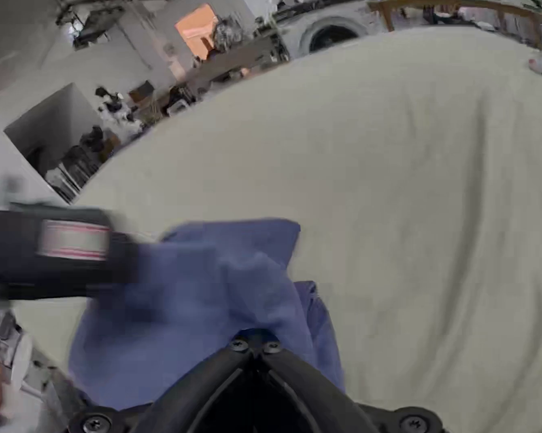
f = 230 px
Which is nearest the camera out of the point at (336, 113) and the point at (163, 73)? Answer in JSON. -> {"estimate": "point at (336, 113)"}
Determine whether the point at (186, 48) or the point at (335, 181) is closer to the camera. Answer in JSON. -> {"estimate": "point at (335, 181)"}
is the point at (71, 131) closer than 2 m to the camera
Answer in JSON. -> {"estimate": false}
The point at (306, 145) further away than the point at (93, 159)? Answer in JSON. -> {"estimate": false}
